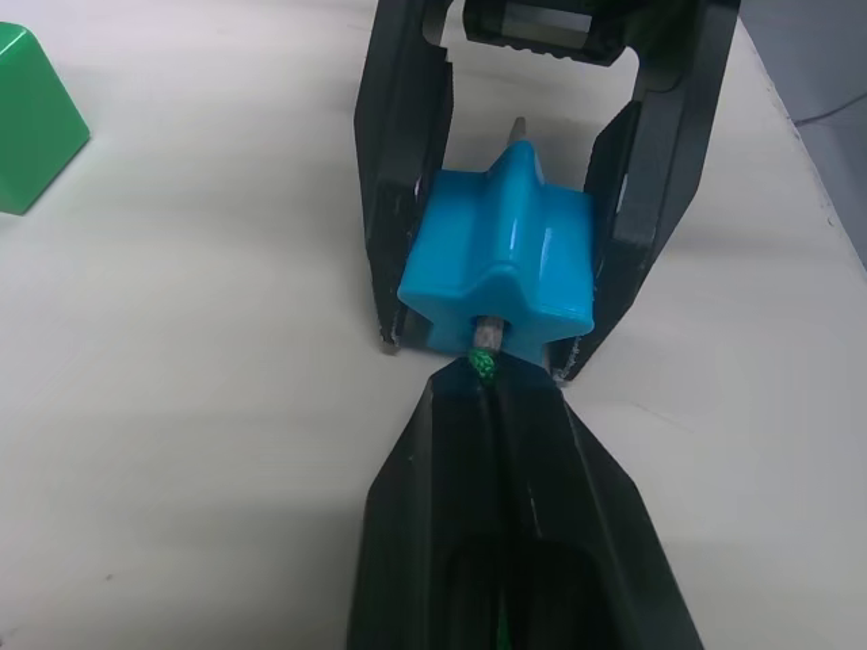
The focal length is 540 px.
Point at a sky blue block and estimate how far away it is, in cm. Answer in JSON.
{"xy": [500, 263], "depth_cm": 8.3}
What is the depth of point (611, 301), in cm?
9.3
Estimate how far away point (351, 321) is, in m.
0.112
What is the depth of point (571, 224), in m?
0.095
